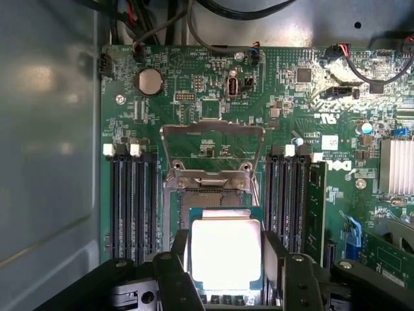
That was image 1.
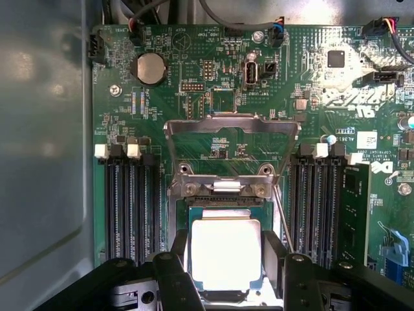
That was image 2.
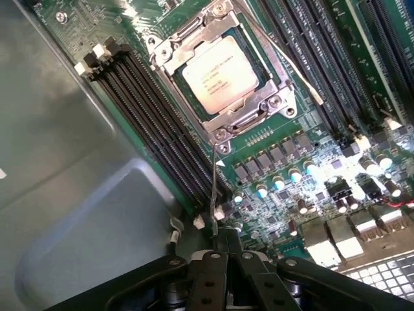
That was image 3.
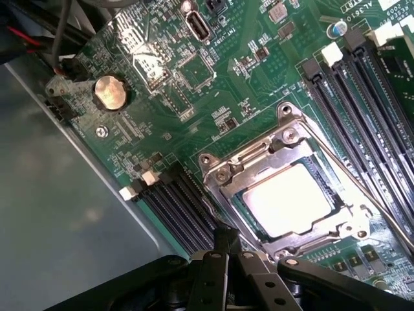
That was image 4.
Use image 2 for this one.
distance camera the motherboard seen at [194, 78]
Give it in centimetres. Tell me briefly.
Estimated at 17.1 cm.
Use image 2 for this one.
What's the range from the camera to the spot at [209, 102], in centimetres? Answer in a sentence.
That's 17.1 cm.
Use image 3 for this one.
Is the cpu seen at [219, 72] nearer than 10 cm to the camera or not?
no
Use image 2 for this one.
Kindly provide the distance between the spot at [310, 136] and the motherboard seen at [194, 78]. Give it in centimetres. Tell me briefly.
About 8.7 cm.
